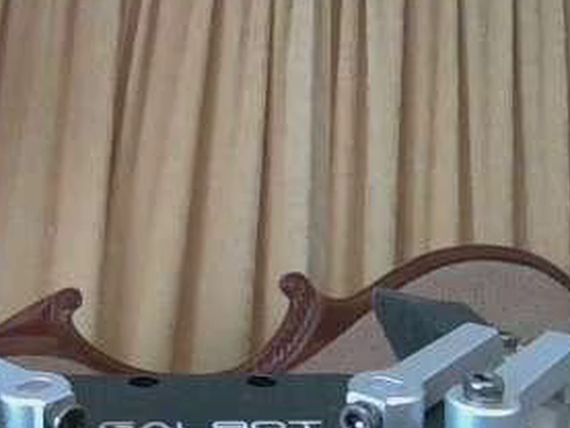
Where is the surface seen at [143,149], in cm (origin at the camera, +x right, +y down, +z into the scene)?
(-45.1, -20.5, 254.7)

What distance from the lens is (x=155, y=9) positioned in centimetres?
256.2

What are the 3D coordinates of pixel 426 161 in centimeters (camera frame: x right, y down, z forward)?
(45.7, -18.0, 278.5)

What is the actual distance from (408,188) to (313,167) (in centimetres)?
34.7

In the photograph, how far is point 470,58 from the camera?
2843mm

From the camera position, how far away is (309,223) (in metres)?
2.59

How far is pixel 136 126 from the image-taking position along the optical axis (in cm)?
253.6

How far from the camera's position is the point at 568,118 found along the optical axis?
2.89 m

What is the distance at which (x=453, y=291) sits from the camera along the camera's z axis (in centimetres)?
213.1

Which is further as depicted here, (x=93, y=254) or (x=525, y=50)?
(x=525, y=50)

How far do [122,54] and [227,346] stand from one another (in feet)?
3.17

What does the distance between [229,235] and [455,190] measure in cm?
78.0

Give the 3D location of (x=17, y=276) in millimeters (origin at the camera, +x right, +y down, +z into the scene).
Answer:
(-815, 196, 2420)

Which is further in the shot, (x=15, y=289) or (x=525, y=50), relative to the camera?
(x=525, y=50)

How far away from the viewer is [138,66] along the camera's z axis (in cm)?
253.4

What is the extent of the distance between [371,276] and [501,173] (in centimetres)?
57.4

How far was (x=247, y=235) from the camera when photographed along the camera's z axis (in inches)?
100.96

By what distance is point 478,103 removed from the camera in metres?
2.84

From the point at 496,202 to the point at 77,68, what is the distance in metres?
1.45

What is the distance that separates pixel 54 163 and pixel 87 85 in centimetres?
26.7
